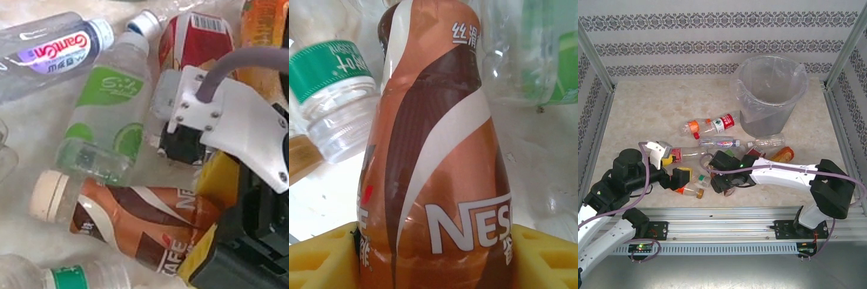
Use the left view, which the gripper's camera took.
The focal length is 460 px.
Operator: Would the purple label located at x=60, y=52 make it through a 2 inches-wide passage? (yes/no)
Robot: Yes.
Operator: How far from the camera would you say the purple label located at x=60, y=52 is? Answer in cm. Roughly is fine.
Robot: Its depth is about 37 centimetres.
